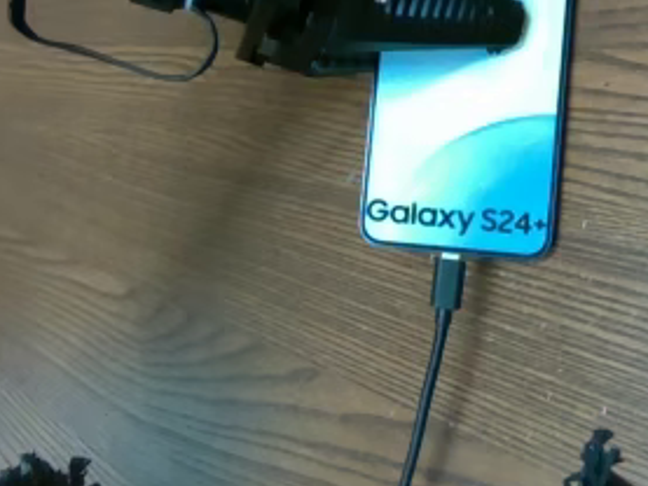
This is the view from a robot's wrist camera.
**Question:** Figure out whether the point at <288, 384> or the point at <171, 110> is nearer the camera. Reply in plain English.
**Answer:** It looks like the point at <288, 384> is nearer.

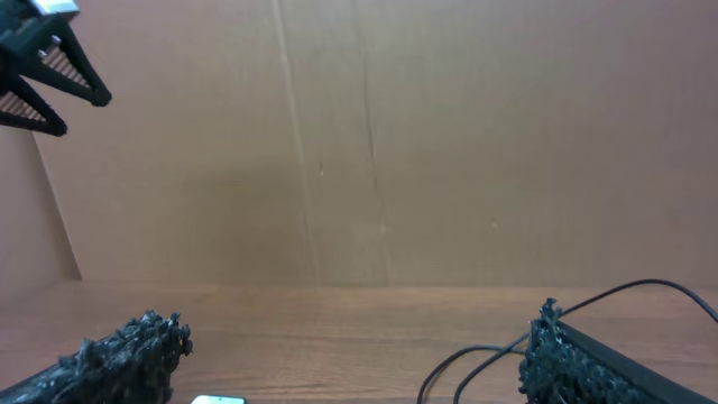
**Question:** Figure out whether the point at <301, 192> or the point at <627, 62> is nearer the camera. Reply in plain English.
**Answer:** It looks like the point at <627, 62> is nearer.

